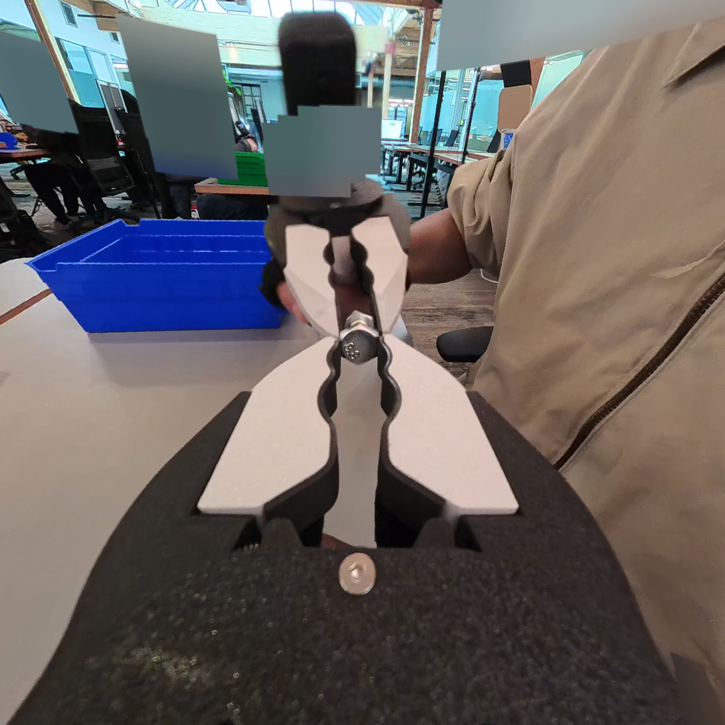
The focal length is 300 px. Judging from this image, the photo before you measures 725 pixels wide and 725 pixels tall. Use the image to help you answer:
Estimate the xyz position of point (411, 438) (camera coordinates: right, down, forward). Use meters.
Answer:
(0.013, 0.020, 0.078)

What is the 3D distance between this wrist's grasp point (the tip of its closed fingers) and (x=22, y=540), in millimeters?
285

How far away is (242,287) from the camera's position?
39.7 centimetres

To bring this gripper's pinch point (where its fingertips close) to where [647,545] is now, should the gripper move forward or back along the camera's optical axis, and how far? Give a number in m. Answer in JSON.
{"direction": "forward", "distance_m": 0.059}

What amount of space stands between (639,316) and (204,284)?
17.32 inches

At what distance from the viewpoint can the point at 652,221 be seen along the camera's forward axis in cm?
21.2

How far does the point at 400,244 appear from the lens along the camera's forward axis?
18.0 centimetres

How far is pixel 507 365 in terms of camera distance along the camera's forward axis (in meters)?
0.32

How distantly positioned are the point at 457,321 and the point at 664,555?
1.88 meters

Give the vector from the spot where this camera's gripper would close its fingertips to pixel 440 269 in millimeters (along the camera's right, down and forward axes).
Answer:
(109, -119, 277)

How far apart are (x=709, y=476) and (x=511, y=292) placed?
20.1 centimetres

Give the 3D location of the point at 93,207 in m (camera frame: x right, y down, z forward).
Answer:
(-2.951, -1.700, 3.337)

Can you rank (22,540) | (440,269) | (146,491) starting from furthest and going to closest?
1. (440,269)
2. (22,540)
3. (146,491)

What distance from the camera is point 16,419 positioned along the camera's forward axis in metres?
0.30

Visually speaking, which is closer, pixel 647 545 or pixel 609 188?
pixel 647 545

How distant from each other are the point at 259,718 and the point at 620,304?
296 millimetres

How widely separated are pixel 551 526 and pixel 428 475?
25 mm

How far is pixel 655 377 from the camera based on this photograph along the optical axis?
20.9 centimetres

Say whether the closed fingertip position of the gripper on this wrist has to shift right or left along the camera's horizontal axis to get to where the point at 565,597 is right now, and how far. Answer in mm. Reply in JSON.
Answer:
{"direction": "right", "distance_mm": 34}

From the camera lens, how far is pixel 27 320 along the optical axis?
443 mm

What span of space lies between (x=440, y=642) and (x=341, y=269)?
211mm

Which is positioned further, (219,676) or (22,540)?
(22,540)

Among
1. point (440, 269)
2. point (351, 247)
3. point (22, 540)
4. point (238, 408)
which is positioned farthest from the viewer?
point (440, 269)

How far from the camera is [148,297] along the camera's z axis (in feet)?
1.29

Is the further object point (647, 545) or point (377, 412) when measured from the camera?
point (377, 412)

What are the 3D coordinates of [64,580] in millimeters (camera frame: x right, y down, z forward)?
(-194, 142, 198)

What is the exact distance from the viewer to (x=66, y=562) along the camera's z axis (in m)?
0.21
